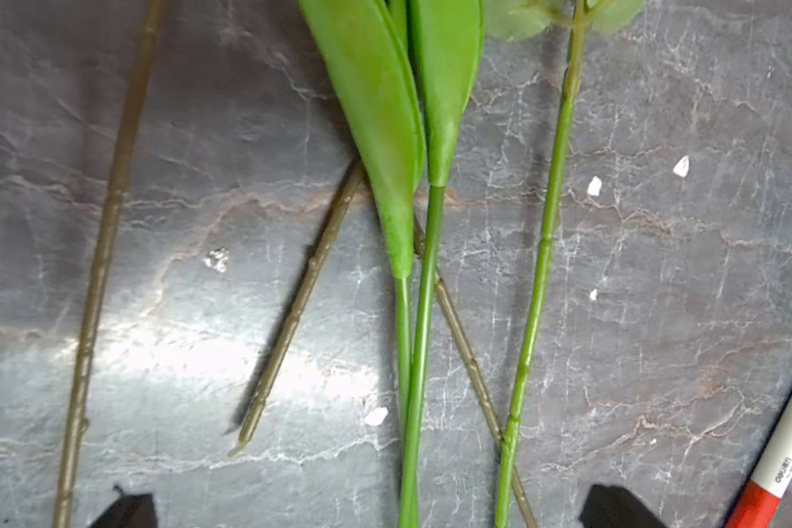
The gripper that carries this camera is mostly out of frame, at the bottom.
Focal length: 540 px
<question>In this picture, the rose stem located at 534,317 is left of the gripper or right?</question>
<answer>Right.</answer>
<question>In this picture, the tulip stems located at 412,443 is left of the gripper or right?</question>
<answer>Right.</answer>
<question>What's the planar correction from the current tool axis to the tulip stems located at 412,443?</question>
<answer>1.4cm right; 5.9cm down.</answer>
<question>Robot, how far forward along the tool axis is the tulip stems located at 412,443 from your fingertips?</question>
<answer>Approximately 6.7cm.</answer>
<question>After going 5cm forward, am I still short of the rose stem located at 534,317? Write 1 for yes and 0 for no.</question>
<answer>1</answer>
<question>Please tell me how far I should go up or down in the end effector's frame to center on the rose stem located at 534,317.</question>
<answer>3.1cm down.</answer>
